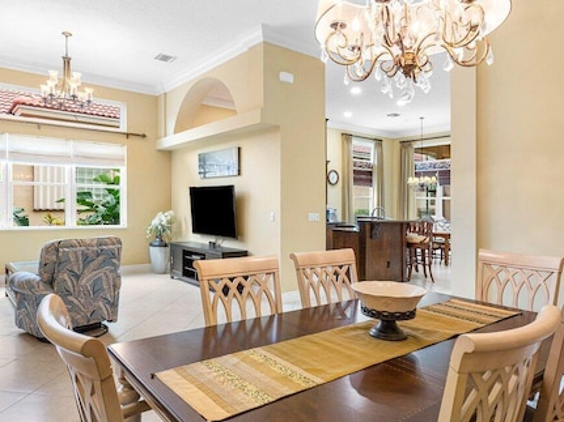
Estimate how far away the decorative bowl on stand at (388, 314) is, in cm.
152.7
